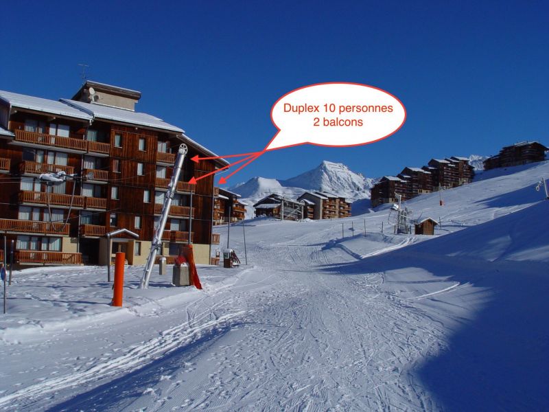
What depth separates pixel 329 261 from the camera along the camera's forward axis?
4125 cm

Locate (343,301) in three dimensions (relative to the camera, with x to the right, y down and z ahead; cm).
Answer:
(243, 336, 1673)

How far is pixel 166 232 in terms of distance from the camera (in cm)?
4109

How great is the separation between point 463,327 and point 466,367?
3624 mm

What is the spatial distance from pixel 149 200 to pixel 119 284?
26.5 meters

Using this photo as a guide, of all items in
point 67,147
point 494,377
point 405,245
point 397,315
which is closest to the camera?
point 494,377

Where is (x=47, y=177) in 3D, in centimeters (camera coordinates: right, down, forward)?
(-1421, -178, 2970)

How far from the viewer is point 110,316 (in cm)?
1348

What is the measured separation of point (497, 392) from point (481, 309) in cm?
699

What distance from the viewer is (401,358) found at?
830 centimetres

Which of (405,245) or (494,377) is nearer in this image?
(494,377)

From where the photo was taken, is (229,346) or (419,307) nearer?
(229,346)

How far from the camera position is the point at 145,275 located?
19297 millimetres

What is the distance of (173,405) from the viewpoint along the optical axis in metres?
5.89

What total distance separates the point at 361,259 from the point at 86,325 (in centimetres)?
2963

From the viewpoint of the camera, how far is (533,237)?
750 inches

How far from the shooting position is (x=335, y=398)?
6105 mm

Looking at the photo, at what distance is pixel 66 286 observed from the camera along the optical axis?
20391mm

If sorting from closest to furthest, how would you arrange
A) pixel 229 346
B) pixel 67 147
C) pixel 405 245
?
pixel 229 346
pixel 67 147
pixel 405 245

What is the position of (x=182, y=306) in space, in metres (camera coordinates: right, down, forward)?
(-3.13, 3.43, 16.17)

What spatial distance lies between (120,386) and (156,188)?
34.6 meters

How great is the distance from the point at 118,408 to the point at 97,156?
115 ft

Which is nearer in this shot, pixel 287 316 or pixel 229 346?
pixel 229 346
